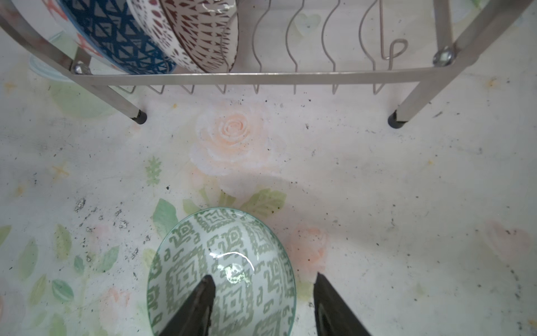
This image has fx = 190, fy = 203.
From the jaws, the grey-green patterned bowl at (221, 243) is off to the left as seen in the photo.
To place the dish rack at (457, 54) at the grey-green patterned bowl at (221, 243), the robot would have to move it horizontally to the left in the image.
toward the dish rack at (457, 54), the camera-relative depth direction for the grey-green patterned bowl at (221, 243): closer
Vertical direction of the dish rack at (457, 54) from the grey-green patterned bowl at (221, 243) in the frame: up
